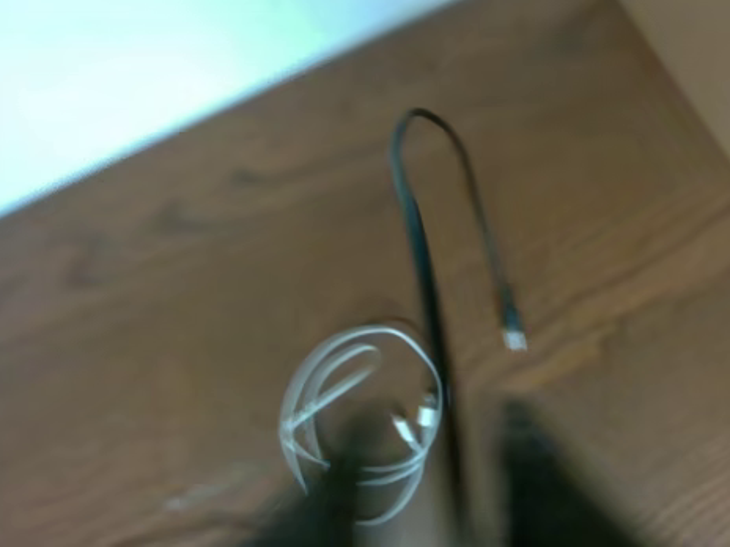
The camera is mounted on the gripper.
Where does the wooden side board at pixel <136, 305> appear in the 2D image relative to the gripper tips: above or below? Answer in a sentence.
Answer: The wooden side board at pixel <136, 305> appears above the gripper tips in the 2D image.
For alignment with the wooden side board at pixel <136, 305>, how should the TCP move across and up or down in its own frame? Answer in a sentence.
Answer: It's 25.6 centimeters left and 14.8 centimeters down.
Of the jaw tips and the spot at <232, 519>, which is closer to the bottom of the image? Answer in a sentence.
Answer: The spot at <232, 519> is closer to the bottom edge than the jaw tips.
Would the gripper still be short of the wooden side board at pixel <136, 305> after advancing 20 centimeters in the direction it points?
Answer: yes
